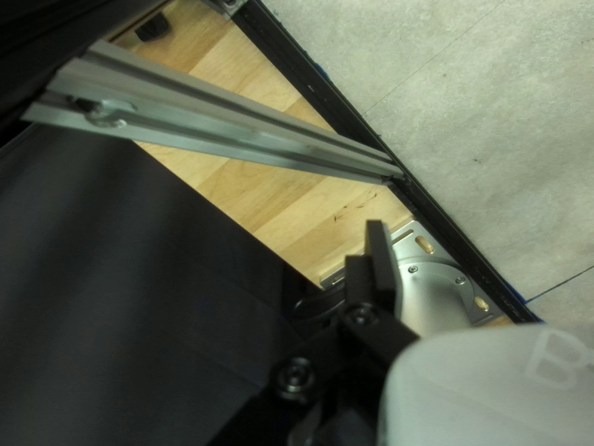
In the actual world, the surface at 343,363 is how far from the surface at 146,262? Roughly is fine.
37 centimeters
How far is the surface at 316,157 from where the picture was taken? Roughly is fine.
25 centimeters
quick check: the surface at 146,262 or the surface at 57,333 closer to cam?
the surface at 57,333
